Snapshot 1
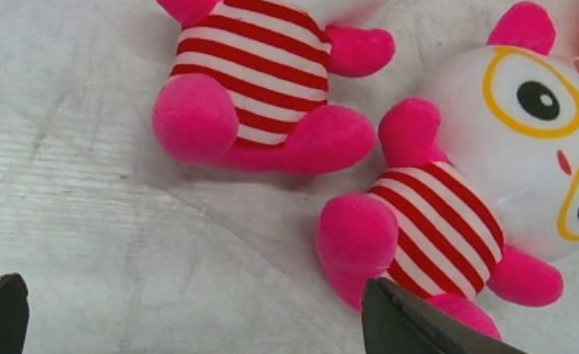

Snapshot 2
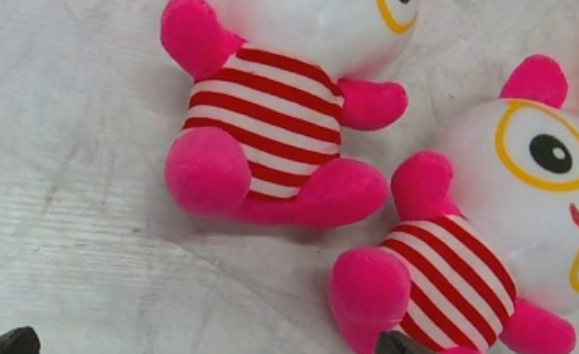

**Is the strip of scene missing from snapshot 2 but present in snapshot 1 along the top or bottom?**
bottom

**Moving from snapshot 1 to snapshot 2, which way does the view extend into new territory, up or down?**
up

